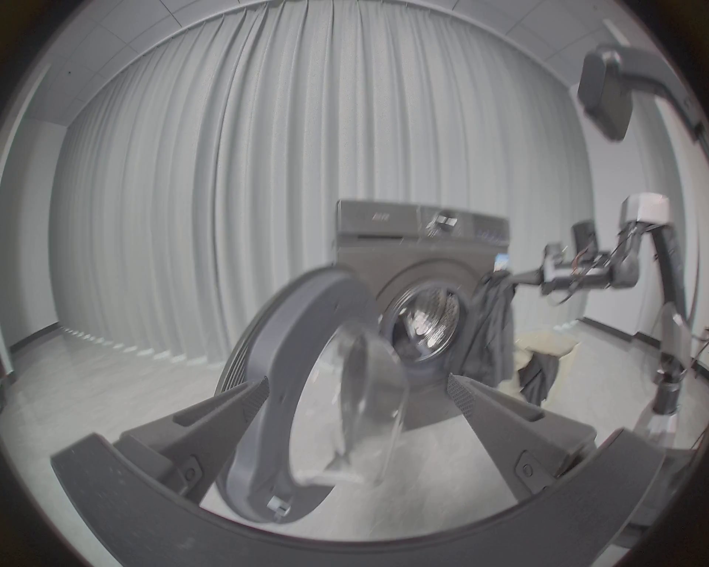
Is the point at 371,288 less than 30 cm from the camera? no
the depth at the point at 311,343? 20.5 cm
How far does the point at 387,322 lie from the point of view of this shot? 54.3 cm
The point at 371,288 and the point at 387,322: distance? 11.7 cm
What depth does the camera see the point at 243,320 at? 101.4 cm
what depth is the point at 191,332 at 97.7 cm
